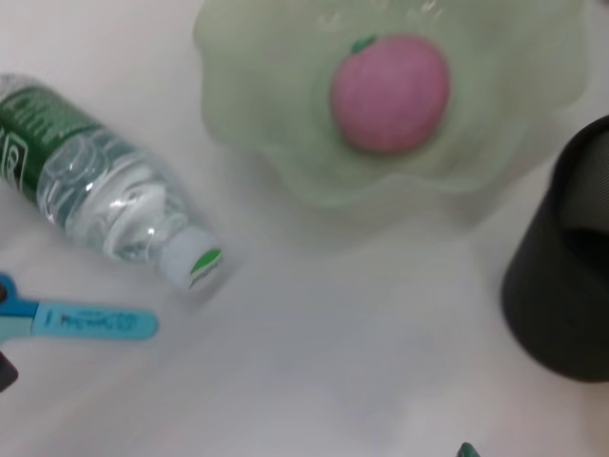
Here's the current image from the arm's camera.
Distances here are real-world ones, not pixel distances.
point (521, 303) to point (394, 123) straight line ... 4.4 inches.
depth at point (521, 303) ... 10.5 inches.
point (394, 123) distance from lens ... 12.1 inches.
direct distance point (285, 244)–point (346, 172) ... 2.2 inches.
point (486, 189) to point (524, 422) straight line ... 5.0 inches.
camera range to point (486, 189) ... 13.0 inches.
